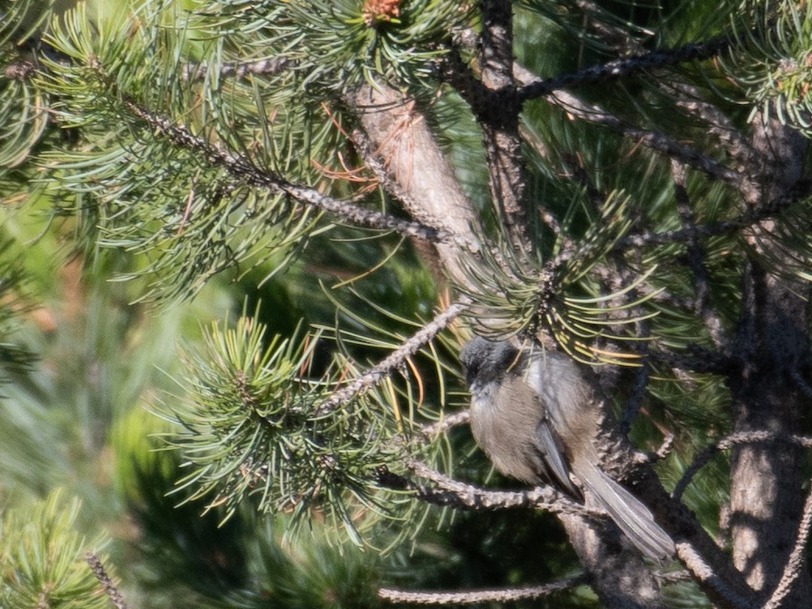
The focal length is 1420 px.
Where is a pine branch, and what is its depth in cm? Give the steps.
Location: (281, 183)
Edge pixels: (123, 100), (454, 239)
Apparent span = √((454 - 123)² + (239 - 100)²) = 359 px
True span ≈ 14.5 cm
Depth = focal length · true span / apparent span = 1420 · 14.5 / 359 = 57.4 cm
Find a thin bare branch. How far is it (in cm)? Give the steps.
Location: (623, 67)
Edge pixels: (512, 93), (728, 42)
Apparent span = √((728 - 512)² + (93 - 42)²) = 222 px
True span ≈ 9.0 cm
Depth = focal length · true span / apparent span = 1420 · 9.0 / 222 = 57.6 cm
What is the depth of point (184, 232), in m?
0.596
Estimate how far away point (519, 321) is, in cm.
51.6
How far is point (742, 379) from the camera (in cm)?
71.1
